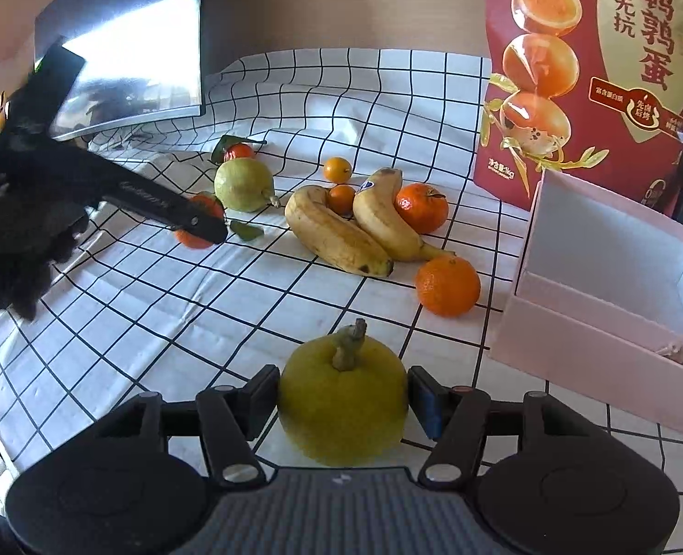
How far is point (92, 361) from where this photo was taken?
0.643 ft

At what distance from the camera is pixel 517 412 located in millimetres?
75

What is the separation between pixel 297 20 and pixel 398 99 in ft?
0.671

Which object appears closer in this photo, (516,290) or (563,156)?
(516,290)

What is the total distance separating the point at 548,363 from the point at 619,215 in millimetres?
198

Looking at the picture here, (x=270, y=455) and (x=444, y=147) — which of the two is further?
(x=444, y=147)

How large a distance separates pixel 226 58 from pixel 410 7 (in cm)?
32.3

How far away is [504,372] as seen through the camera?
0.186m

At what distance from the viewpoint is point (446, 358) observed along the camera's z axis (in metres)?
0.198

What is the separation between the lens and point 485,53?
343mm

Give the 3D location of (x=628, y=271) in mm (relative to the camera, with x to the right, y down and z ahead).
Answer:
(282, -8, 251)

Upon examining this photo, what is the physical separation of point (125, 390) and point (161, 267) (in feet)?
0.444

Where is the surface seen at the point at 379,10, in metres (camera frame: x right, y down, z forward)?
(0.051, -0.367, 0.365)

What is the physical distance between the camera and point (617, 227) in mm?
252

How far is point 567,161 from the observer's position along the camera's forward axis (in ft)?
0.912

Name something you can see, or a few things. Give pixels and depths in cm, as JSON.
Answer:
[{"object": "yellow pear", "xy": [343, 395], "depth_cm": 10.6}, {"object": "dark screen", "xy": [120, 73], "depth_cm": 43.4}, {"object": "pink box", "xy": [615, 275], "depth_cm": 24.9}, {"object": "green pear-like fruit", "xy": [243, 183], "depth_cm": 32.1}, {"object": "red printed bag", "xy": [591, 73], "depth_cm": 21.7}]

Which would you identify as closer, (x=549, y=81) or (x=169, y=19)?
(x=549, y=81)

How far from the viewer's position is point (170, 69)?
1.295 feet
